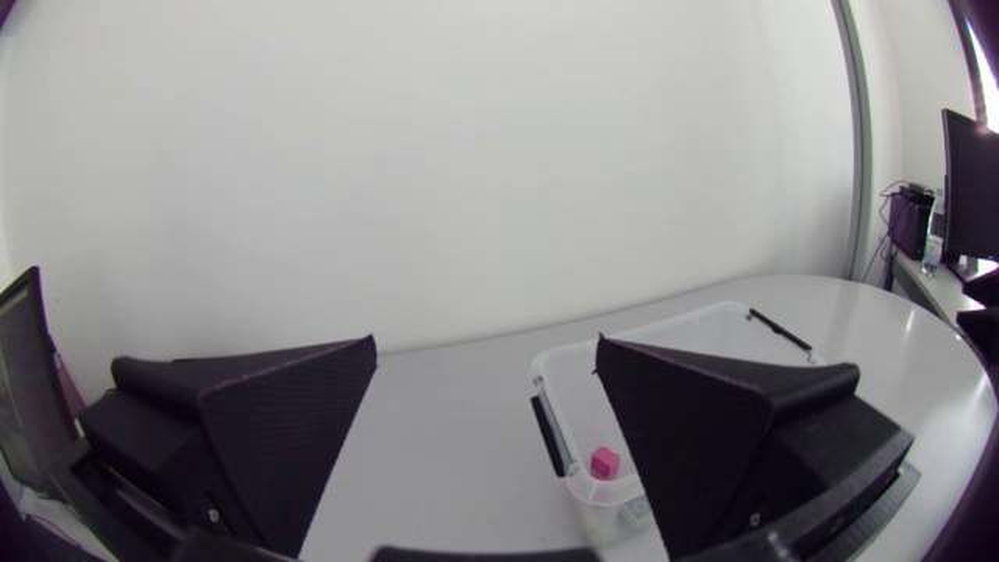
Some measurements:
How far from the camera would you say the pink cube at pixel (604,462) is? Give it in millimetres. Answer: Around 352 mm.
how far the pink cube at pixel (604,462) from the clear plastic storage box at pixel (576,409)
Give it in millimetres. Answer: Straight line: 81 mm.
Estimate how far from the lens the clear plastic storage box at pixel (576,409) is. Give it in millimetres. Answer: It's roughly 369 mm from the lens.
